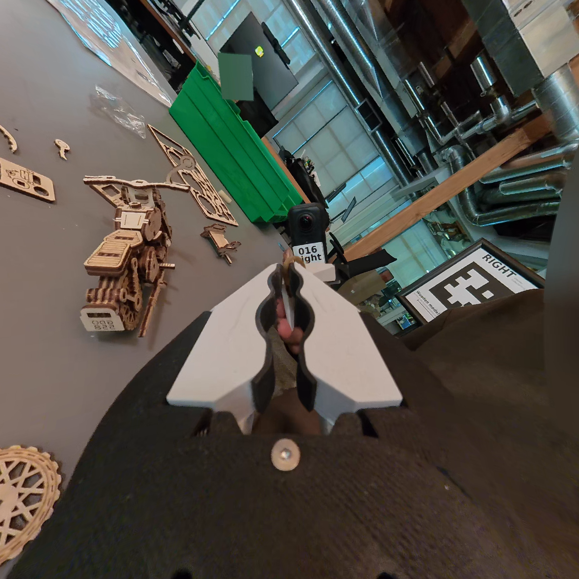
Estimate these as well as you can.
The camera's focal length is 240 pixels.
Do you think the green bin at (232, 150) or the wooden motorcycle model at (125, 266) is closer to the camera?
Pretty sure it's the wooden motorcycle model.
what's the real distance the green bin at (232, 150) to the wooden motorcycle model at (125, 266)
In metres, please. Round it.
That's roughly 0.42 metres.
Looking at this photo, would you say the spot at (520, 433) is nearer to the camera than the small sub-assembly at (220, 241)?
yes
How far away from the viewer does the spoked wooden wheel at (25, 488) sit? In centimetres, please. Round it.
Roughly 8 centimetres from the viewpoint.
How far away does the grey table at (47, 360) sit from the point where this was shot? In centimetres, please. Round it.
Roughly 11 centimetres from the viewpoint.
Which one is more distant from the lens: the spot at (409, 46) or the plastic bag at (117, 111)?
Farther: the spot at (409, 46)
